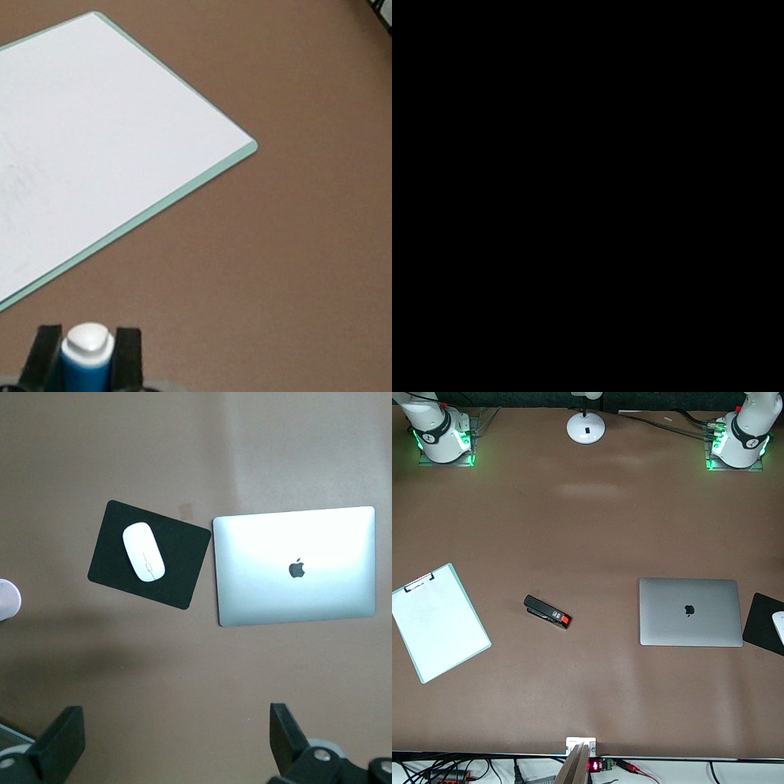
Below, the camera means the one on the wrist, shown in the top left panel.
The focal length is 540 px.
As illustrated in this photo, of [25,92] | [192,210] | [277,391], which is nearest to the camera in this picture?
[277,391]

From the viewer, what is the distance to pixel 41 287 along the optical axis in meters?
0.33

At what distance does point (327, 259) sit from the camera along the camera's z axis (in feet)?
1.24

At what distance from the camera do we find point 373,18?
0.57 metres

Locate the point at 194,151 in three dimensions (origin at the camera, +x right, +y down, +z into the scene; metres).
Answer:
(-0.002, -0.034, 0.416)

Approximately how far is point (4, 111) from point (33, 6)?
0.15m

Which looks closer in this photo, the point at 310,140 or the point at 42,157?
the point at 42,157

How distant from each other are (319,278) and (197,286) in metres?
0.08

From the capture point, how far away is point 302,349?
33.5 cm

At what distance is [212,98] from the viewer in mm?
459

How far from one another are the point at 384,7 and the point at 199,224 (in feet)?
1.25

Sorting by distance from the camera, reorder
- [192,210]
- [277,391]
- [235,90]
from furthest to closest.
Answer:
[235,90]
[192,210]
[277,391]

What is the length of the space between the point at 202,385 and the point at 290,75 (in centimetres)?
29.6

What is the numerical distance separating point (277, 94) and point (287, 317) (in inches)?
8.24

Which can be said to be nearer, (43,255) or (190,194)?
(43,255)

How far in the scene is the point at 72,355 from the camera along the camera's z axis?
141 mm

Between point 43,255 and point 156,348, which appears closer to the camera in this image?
point 156,348

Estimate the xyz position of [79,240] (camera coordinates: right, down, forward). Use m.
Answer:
(-0.077, 0.029, 0.351)

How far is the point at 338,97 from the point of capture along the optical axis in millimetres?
485

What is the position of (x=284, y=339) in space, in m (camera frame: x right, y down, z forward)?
(0.052, 0.086, 0.336)

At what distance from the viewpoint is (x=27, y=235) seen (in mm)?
346

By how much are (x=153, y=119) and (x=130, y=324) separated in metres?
0.17

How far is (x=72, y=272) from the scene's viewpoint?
1.110ft
